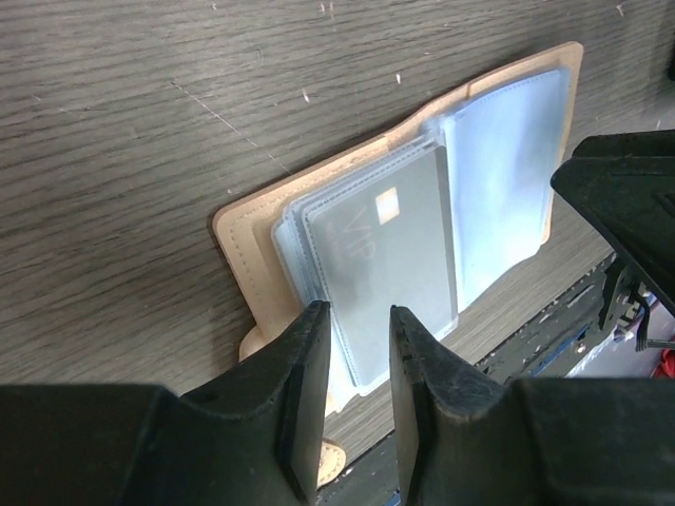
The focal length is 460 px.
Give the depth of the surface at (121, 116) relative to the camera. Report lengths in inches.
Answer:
About 3.9 inches.
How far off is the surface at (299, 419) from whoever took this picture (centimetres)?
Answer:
It's about 8.0 centimetres away.
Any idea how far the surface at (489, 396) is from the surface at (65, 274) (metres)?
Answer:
Estimated: 0.094 metres.
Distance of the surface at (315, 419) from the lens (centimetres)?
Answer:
It's roughly 10.5 centimetres from the lens.
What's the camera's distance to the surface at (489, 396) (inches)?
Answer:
Estimated at 2.8 inches.
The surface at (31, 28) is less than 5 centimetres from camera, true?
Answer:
no
